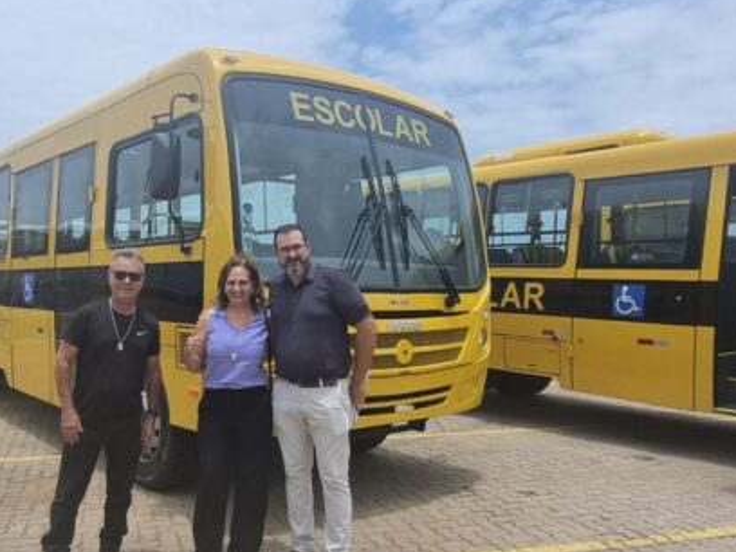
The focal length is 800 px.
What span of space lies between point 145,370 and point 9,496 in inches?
90.8

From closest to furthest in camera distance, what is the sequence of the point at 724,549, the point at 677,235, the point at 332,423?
1. the point at 332,423
2. the point at 724,549
3. the point at 677,235

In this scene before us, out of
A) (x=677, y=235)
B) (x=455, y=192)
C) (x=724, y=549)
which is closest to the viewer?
(x=724, y=549)

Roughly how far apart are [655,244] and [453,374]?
10.9ft

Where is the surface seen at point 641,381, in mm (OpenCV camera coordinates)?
(2579, 1010, 7946)

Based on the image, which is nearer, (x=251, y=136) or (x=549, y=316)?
(x=251, y=136)

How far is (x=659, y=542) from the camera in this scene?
5102mm

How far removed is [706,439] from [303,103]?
5773 mm

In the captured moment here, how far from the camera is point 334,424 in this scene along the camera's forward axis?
13.6 ft

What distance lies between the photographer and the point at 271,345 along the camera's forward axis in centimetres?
422

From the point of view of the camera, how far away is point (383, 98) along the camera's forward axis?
6.04 meters

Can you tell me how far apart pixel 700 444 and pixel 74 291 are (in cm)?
624

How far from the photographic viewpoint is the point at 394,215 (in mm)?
5589

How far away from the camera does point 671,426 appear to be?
9.37 m

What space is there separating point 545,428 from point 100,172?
5.50 metres

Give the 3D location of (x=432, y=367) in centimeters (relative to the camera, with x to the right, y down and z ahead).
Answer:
(42, 61, 545)

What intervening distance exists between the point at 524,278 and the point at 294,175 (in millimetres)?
4571

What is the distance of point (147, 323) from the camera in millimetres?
4195

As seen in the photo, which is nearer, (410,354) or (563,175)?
(410,354)

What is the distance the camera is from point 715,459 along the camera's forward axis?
25.1 feet

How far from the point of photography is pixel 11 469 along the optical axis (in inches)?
252

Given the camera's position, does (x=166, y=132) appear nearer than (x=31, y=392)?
Yes

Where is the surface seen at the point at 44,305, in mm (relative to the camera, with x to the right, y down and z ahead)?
(-3034, 275, 7221)
